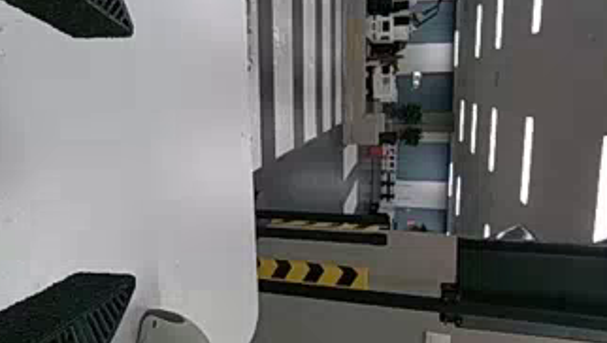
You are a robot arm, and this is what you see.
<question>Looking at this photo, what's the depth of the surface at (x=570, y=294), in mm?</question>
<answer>It's about 1381 mm away.</answer>
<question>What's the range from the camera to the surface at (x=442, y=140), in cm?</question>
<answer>It's roughly 1181.8 cm from the lens.</answer>
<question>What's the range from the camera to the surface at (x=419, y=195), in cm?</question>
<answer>Depth: 1218.0 cm.</answer>
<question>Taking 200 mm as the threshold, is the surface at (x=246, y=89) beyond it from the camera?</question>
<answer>yep</answer>
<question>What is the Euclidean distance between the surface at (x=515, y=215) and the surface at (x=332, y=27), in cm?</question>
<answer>Straight line: 400.2 cm.</answer>
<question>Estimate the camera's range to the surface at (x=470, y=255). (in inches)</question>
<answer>Depth: 58.9 in.</answer>
